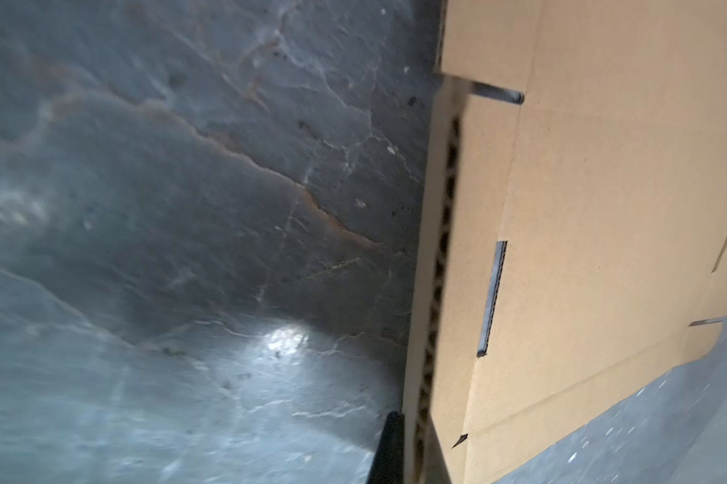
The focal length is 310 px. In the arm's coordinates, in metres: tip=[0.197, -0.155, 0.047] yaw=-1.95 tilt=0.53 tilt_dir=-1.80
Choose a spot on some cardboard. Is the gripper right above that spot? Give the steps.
Cardboard: at (665, 220)
Where the gripper would land: (361, 358)
Gap right in the image ≈ 0.184 m
Gap up in the image ≈ 0.030 m
Image right, in the arm's axes = (cos(yaw), sin(yaw)) = (cos(-1.95), sin(-1.95)) = (-0.370, -0.929)
Image up, in the arm's axes = (-sin(yaw), cos(yaw)) = (0.929, -0.370)
Move = gap right × image right + gap up × image up = 0.184 × (-0.370, -0.929) + 0.030 × (0.929, -0.370) = (-0.040, -0.182) m
New position = tip + move = (0.197, -0.155) + (-0.040, -0.182) = (0.157, -0.337) m
Distance to move = √((-0.040)² + (-0.182)²) = 0.186 m
Lined up (within 0.02 m)? 0.186 ≥ 0.02, so no
